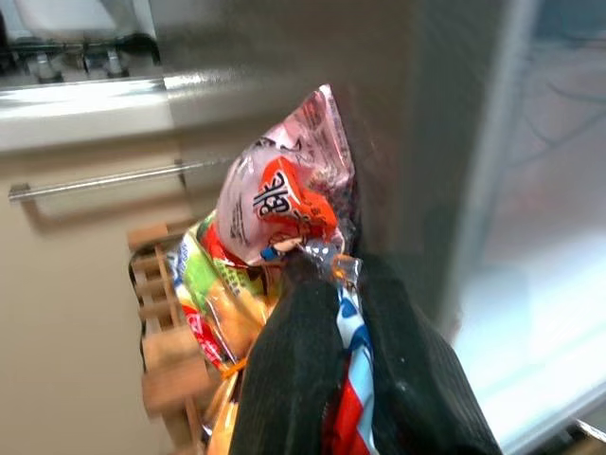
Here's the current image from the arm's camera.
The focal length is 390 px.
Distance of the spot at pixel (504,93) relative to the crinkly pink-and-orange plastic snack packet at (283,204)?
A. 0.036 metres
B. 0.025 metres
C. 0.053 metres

C. 0.053 metres

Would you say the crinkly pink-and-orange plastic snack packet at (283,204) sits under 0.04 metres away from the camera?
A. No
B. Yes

A. No

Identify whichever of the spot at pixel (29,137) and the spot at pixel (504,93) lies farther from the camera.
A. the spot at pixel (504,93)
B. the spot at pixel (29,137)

B. the spot at pixel (29,137)

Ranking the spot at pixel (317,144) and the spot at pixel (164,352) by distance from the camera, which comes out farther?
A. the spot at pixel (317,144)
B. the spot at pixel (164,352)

B. the spot at pixel (164,352)

